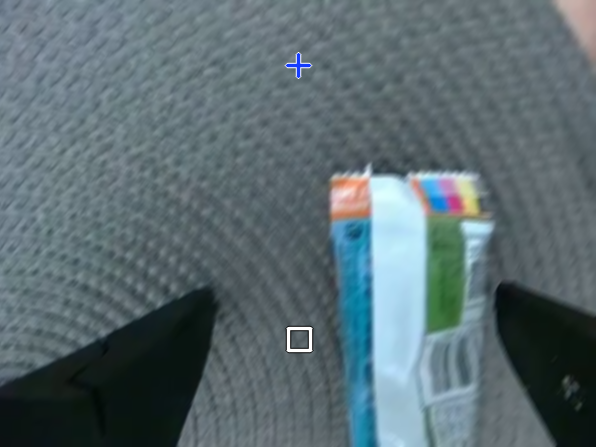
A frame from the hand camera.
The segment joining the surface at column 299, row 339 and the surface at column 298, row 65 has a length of 0.077 m.
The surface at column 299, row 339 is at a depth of 0.118 m.
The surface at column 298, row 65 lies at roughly 0.108 m from the camera.
